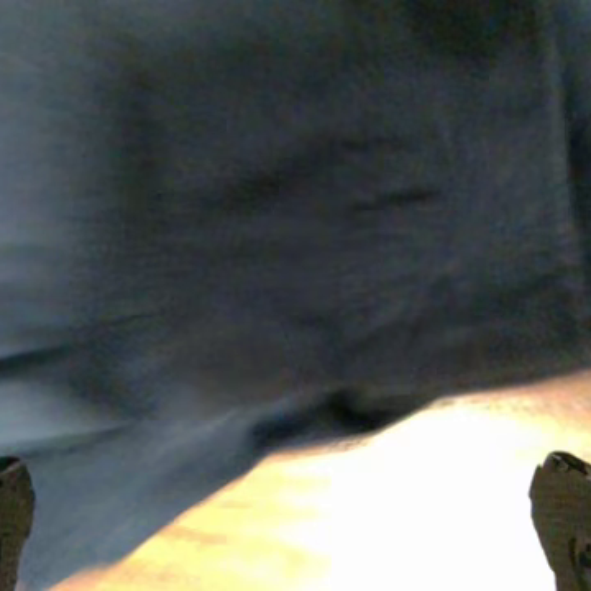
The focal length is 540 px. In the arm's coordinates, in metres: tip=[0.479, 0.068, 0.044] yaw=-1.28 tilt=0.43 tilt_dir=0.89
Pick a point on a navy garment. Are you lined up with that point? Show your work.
Navy garment: pixel (168, 230)
Spot straight below the gripper: (328, 402)
Error right in the image ≈ -0.046 m
Error up in the image ≈ 0.046 m
Image right, in the arm's axes = (cos(yaw), sin(yaw)) = (cos(-1.28), sin(-1.28)) = (0.287, -0.958)
Image up, in the arm's axes = (-sin(yaw), cos(yaw)) = (0.958, 0.287)
Move = error right × image right + error up × image up = -0.046 × (0.287, -0.958) + 0.046 × (0.958, 0.287) = (0.031, 0.057) m
New position = tip + move = (0.479, 0.068) + (0.031, 0.057) = (0.510, 0.125) m
Distance to move = √(0.031² + 0.057²) = 0.065 m
Lined up (within 0.02 m)? 0.065 ≥ 0.02, so no
